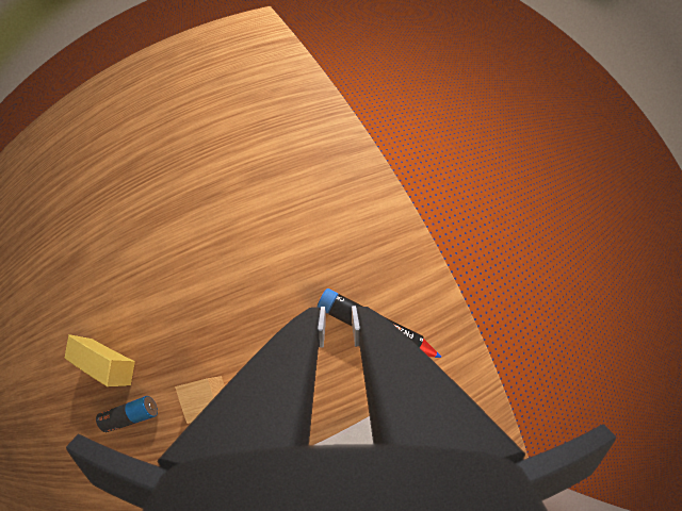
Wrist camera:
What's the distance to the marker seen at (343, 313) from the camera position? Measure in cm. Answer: 19.5 centimetres
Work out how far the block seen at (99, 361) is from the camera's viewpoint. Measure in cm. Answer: 15.2 centimetres
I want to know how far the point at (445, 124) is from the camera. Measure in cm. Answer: 111.4 centimetres
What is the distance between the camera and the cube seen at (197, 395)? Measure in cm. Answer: 15.8 centimetres
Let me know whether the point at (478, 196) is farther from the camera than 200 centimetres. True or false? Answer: False
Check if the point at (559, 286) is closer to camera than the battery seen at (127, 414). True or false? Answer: False
